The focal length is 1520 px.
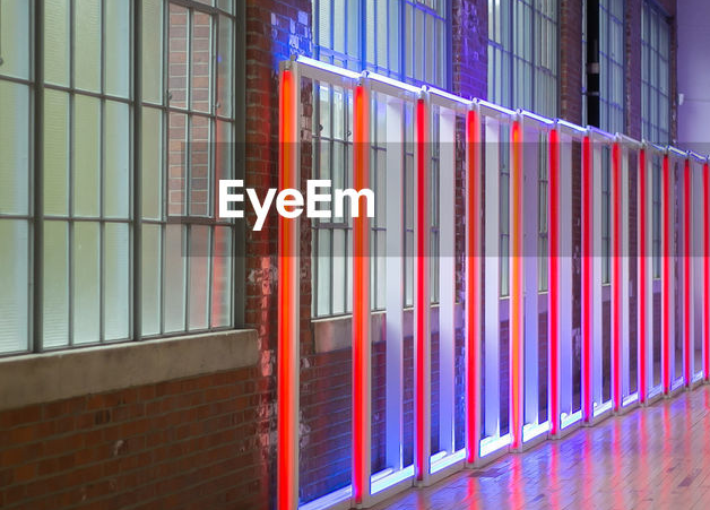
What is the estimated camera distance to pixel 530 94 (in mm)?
12735

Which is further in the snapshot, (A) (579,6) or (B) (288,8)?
(A) (579,6)

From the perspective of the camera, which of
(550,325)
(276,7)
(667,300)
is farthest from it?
(667,300)

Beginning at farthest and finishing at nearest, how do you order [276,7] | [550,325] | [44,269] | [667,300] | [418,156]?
[667,300]
[550,325]
[418,156]
[276,7]
[44,269]

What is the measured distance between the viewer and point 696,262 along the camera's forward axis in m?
19.4

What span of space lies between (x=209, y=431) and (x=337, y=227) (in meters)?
1.93

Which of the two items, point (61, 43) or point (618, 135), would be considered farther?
point (618, 135)

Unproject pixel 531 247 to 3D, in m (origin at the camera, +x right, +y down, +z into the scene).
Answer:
(1.23, -0.06, 10.54)

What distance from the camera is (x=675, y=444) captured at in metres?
10.7

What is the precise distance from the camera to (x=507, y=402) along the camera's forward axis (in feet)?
38.6

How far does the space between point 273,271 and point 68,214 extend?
1.74 metres

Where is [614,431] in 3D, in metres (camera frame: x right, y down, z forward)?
(1.98, 1.34, 11.58)

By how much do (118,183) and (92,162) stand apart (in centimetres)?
23

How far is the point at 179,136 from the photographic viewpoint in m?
6.35

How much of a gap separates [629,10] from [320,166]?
383 inches

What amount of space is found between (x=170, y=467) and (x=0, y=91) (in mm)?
1829

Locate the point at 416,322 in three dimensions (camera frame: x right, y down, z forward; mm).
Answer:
(347, 380, 8560)

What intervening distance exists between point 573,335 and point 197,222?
6.97 metres

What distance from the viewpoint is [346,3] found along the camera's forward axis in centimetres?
843

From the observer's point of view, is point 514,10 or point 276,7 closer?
point 276,7

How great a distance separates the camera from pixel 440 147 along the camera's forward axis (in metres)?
8.99

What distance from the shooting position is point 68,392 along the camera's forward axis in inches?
212

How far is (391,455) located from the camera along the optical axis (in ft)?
27.6
